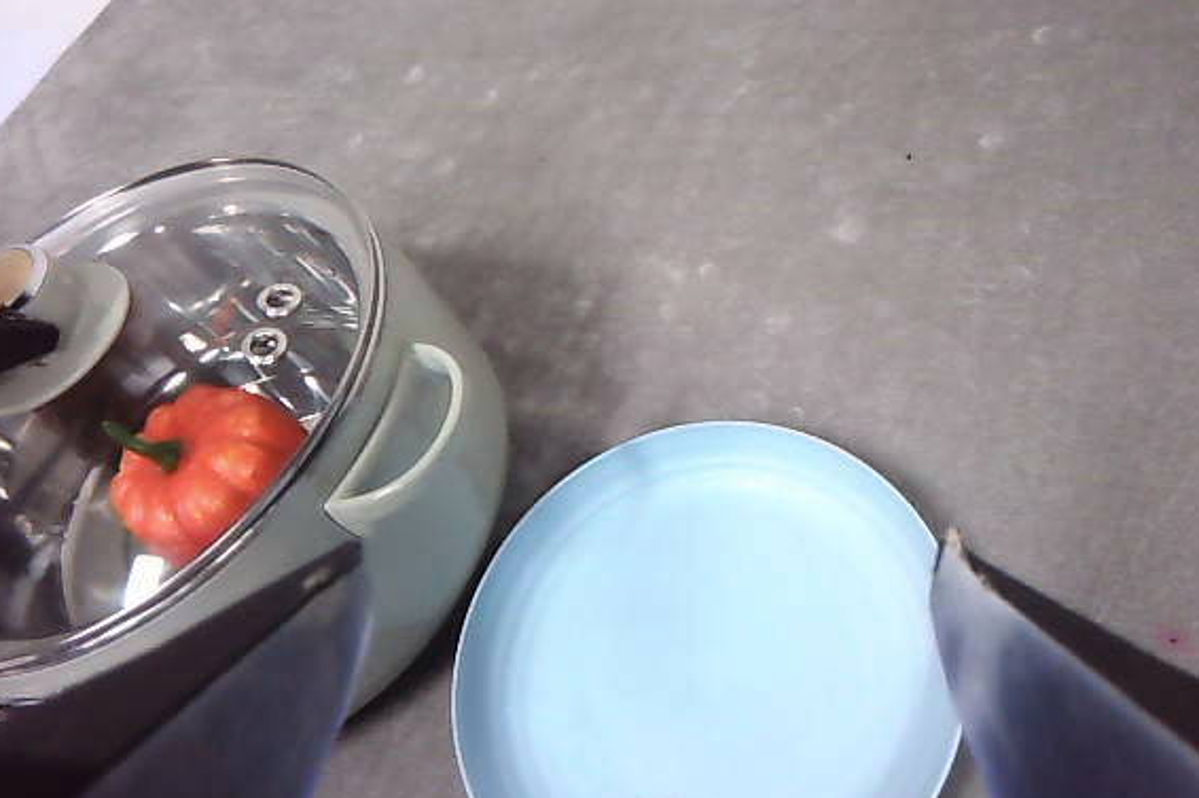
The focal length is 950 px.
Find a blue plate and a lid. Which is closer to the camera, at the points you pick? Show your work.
Blue plate: pixel (700, 640), depth ≈ 38.4 cm
Lid: pixel (246, 259), depth ≈ 44.9 cm
Comparison: 38.4 < 44.9
Closer: blue plate
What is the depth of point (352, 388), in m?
0.337
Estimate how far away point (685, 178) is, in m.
0.542
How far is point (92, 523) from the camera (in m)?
0.423
